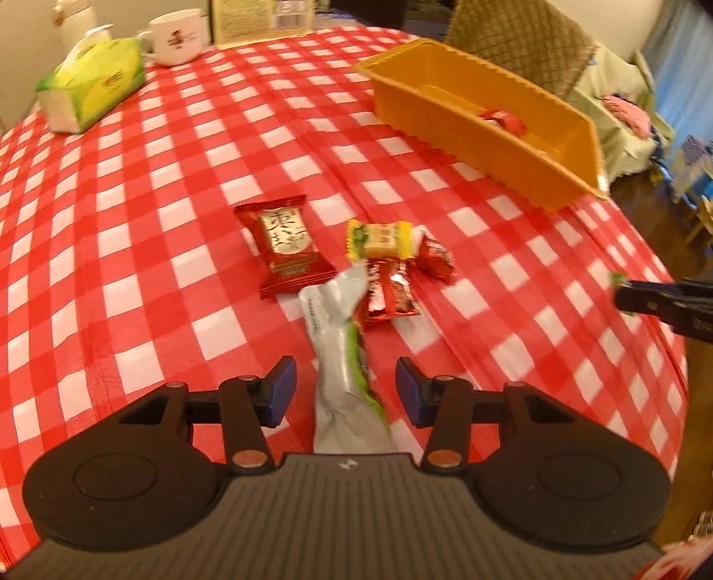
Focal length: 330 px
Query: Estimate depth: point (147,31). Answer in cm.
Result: 32.5
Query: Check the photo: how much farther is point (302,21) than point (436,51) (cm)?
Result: 9.5
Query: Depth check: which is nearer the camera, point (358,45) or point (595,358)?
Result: point (595,358)
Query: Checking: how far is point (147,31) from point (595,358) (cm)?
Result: 68.2
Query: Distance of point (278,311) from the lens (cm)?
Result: 20.2
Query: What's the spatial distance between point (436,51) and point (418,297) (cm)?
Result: 37.8
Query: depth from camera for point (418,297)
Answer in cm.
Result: 21.6
